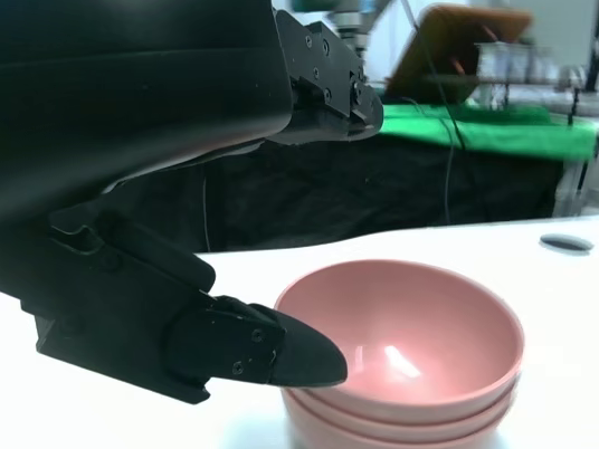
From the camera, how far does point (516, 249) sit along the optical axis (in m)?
0.514

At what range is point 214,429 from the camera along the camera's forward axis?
0.783ft

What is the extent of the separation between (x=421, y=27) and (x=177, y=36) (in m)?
1.022

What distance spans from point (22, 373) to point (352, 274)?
0.212m

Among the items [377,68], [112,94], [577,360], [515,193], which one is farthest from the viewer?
[377,68]

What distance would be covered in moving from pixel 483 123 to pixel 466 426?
2.729ft

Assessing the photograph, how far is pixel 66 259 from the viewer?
83 mm

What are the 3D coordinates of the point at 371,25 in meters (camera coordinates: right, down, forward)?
(0.214, -0.592, 1.327)

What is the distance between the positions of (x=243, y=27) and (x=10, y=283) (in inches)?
2.42

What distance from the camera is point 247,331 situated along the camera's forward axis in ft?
0.363

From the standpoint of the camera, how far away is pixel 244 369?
0.361 feet

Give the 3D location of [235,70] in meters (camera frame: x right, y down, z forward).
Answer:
(-0.011, -0.027, 0.078)

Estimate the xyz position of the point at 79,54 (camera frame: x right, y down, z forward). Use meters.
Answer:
(-0.029, -0.023, 0.060)

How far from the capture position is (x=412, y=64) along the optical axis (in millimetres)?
1061

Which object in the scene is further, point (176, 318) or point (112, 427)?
point (112, 427)

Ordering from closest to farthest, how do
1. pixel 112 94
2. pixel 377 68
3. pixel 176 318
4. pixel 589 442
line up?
pixel 112 94 < pixel 176 318 < pixel 589 442 < pixel 377 68

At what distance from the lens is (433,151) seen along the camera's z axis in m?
0.852

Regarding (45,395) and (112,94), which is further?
(45,395)

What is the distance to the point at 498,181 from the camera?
34.60 inches

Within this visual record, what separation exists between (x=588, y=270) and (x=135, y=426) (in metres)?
0.450

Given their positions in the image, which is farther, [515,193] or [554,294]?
[515,193]

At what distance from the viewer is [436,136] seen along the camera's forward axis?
84.2 cm
